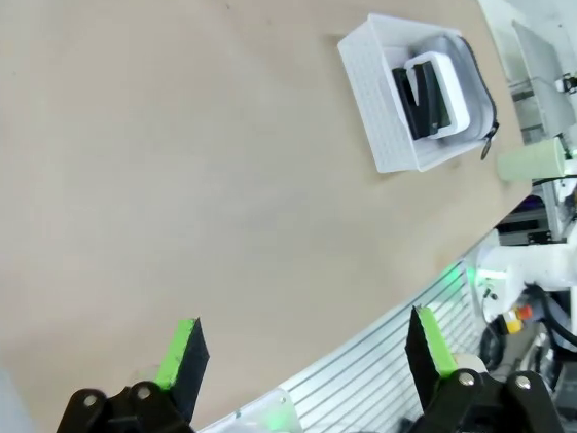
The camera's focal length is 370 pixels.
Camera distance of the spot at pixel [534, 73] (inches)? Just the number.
55.5
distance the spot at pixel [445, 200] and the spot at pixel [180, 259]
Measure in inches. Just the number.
18.4
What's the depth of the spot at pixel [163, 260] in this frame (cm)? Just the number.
32.8
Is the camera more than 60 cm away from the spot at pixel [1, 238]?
no
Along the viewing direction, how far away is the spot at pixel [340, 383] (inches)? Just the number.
24.3
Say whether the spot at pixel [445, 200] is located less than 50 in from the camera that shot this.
yes
